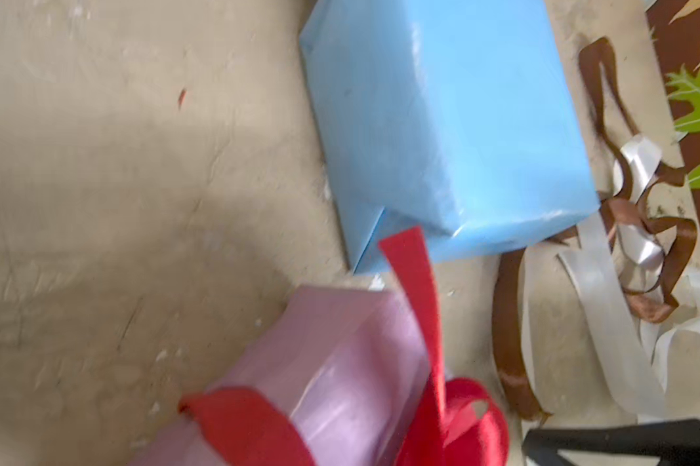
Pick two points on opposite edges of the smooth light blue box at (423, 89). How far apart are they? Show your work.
Actual size: about 14.3 cm
Endpoints: (314, 116), (559, 57)
Size in pixels = sqrt((559 - 314)^2 + (116 - 57)^2) = 252 px
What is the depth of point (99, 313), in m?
0.176
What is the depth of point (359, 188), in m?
0.221
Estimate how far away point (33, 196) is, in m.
0.171
